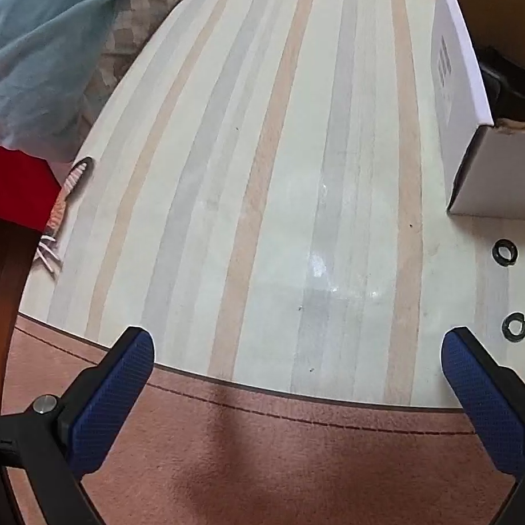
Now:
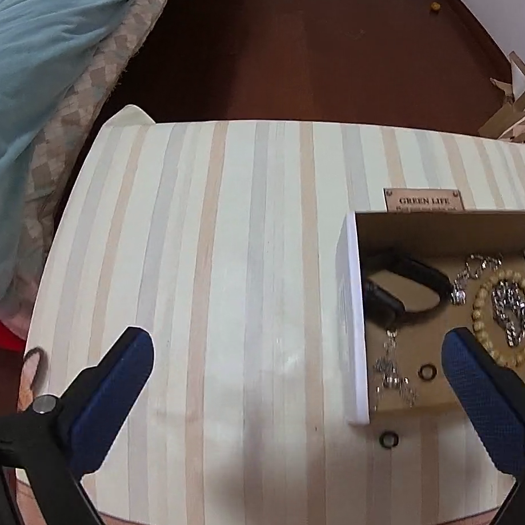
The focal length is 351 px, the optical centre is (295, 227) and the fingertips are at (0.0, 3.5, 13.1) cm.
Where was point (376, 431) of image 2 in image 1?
[488, 239]
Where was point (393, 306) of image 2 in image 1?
[499, 79]
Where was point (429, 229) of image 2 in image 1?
out of view
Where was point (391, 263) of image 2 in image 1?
[491, 59]
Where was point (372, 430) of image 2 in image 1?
[483, 236]
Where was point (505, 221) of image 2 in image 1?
out of view
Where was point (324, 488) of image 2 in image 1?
[418, 313]
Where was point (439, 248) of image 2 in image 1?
out of view
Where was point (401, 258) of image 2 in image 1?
[502, 56]
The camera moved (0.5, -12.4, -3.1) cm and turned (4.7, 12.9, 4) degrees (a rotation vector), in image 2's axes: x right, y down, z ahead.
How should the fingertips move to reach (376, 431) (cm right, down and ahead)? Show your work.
Match in image 1: (488, 239)
Lens distortion: too large to triangulate
Depth by eye ~ 20.4 cm
Right of the camera ~ 5.4 cm
Down from the camera ~ 13.8 cm
From the fingertips = (right, down, depth) - fingertips = (5.4, 13.8, 20.4) - (0.0, 3.5, 13.1) = (5.4, 10.3, 7.3) cm
Between the fingers? no
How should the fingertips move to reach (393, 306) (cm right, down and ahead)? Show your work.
Match in image 1: (499, 79)
Lens distortion: too large to triangulate
Depth by eye ~ 21.5 cm
Right of the camera ~ 6.3 cm
Down from the camera ~ 5.1 cm
From the fingertips = (right, down, depth) - fingertips = (6.3, 5.1, 21.5) - (0.0, 3.5, 13.1) = (6.3, 1.6, 8.4) cm
Between the fingers? no
